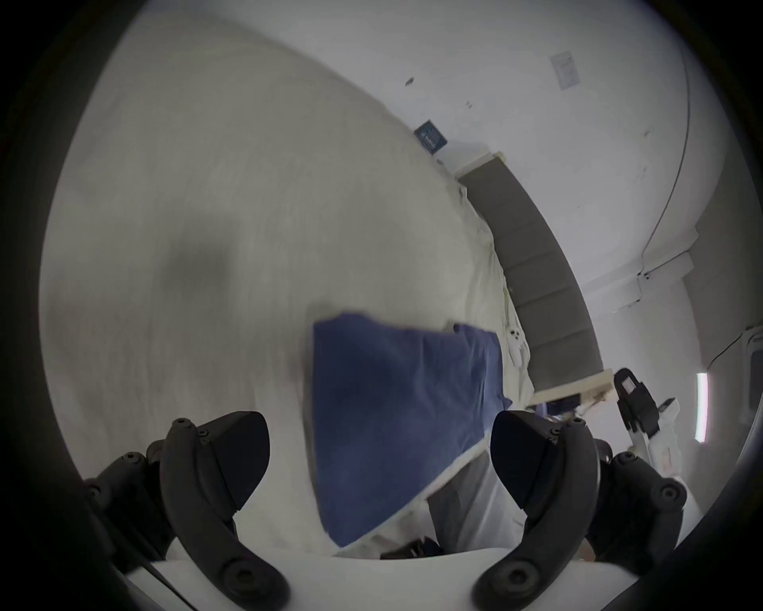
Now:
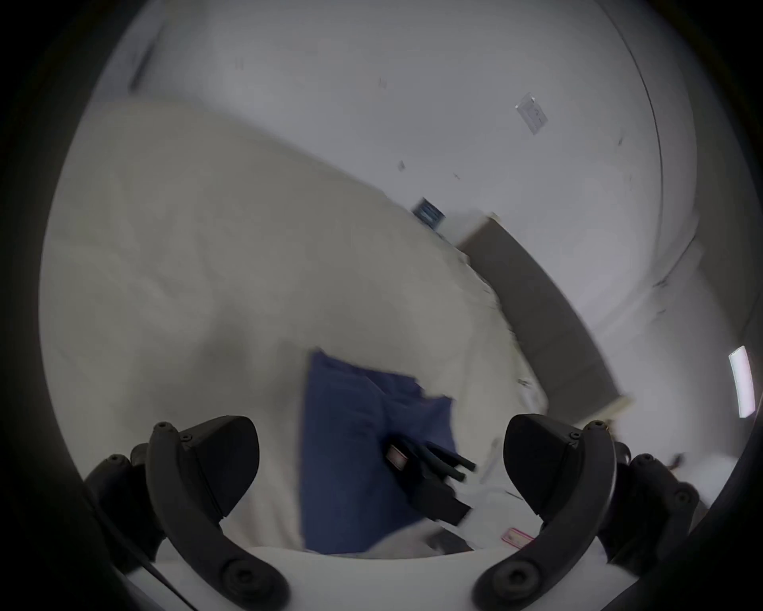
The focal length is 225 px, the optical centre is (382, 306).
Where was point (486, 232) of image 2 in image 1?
[489, 169]
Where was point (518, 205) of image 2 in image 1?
[527, 151]
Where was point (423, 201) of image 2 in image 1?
[428, 123]
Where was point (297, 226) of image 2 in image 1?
[288, 114]
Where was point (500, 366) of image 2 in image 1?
[493, 310]
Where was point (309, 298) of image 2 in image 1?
[297, 199]
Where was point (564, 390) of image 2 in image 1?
[548, 348]
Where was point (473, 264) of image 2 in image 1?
[471, 198]
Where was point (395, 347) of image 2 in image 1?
[401, 275]
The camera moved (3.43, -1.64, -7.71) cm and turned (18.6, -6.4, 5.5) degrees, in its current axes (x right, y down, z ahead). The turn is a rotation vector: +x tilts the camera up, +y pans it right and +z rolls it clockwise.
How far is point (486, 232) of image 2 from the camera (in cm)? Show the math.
Match in image 1: (489, 169)
Lens distortion: too large to triangulate
Depth ≈ 113.9 cm
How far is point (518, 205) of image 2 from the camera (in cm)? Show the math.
Match in image 1: (527, 151)
Lens distortion: too large to triangulate
Depth ≈ 119.2 cm
